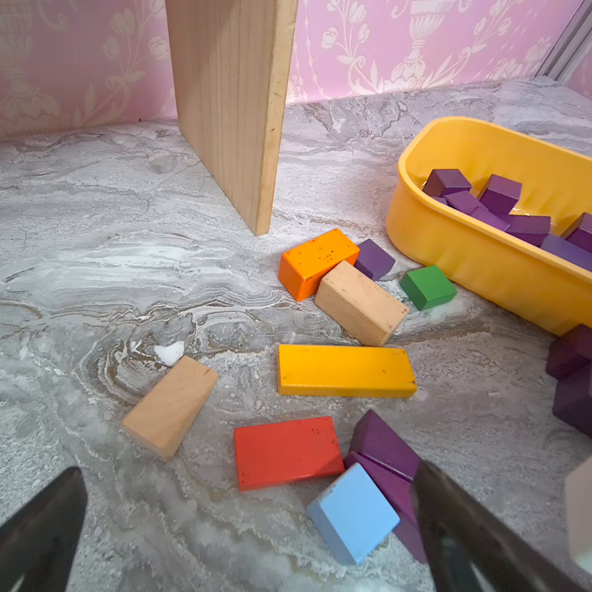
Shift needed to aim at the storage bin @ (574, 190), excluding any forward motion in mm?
308 millimeters right, then 25 millimeters up.
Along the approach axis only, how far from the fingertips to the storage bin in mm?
258 millimeters.
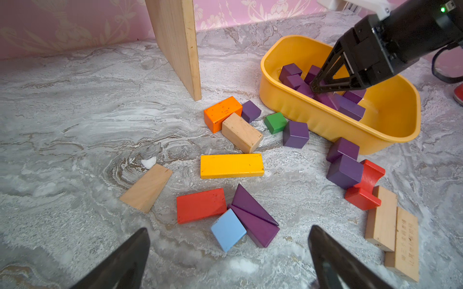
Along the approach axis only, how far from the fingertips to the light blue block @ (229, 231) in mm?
54 millimeters.
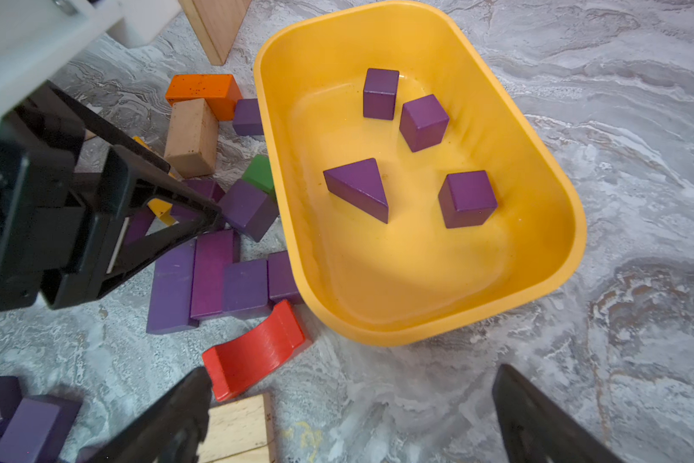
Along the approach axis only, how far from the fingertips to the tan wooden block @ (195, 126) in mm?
192 millimeters.
